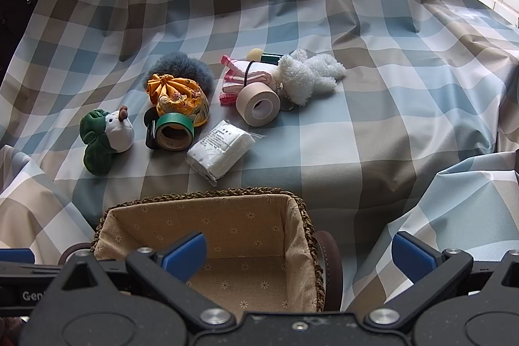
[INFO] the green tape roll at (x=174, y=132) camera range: 32.3 cm
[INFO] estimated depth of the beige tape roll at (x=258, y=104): 33.3 cm
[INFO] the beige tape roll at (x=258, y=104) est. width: 4.7 cm
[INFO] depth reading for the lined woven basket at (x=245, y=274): 31.1 cm
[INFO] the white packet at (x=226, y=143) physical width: 6.4 cm
